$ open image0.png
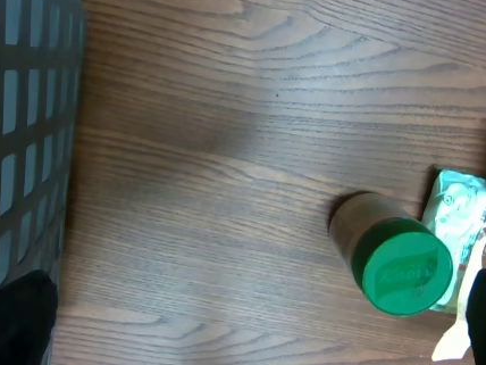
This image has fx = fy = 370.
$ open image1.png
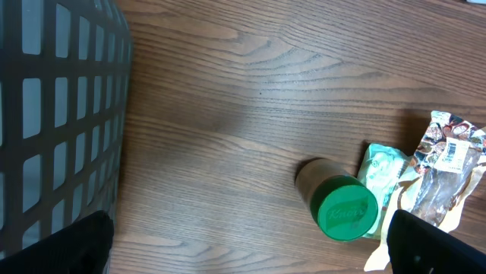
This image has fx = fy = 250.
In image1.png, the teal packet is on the right.
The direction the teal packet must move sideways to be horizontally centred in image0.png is left.
